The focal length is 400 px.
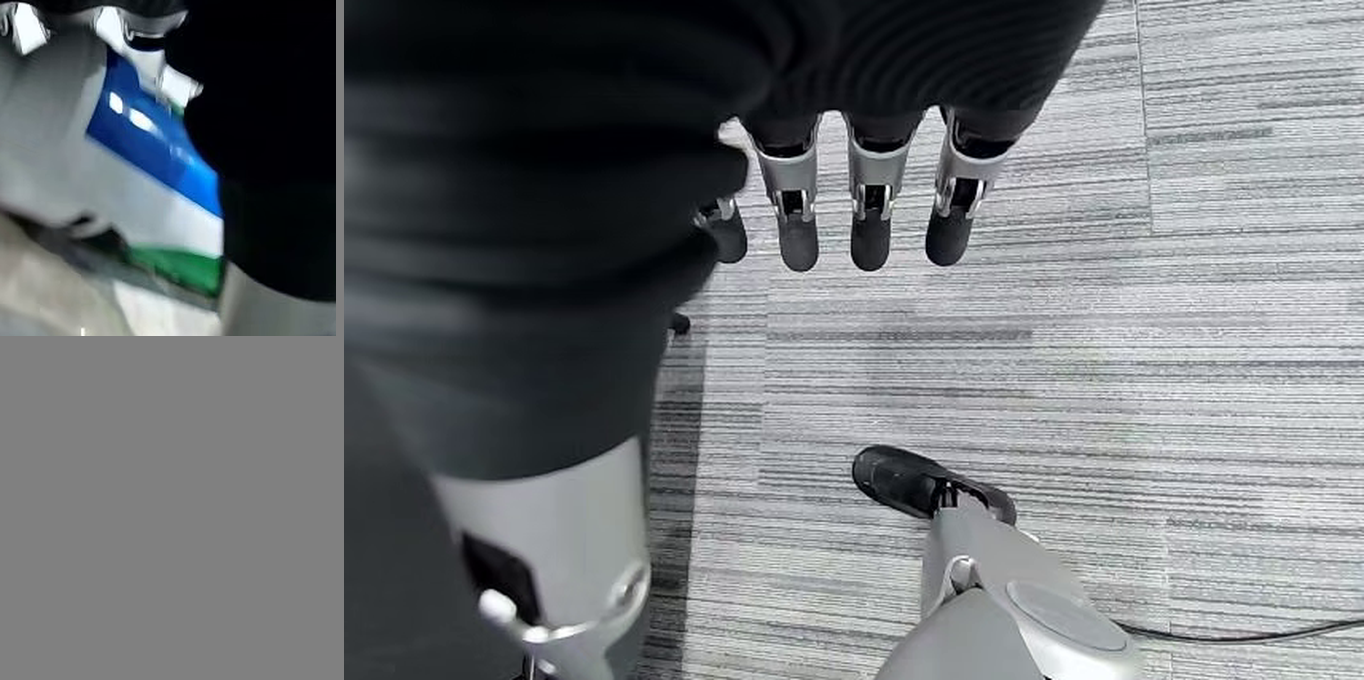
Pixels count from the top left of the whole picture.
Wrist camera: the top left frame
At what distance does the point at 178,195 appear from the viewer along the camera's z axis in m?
0.15

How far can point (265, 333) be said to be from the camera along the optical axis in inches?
3.49

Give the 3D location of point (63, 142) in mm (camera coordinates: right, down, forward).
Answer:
(-33, -8, 124)

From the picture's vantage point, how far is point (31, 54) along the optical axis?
0.12 meters

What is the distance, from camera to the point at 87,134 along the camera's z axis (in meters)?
0.14

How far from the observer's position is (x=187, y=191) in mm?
146

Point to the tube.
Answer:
[98,143]

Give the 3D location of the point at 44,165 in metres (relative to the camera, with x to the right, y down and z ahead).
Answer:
(-0.038, -0.001, 0.122)

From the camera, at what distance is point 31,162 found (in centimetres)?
11.9

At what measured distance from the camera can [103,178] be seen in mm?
133

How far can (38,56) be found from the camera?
122 millimetres
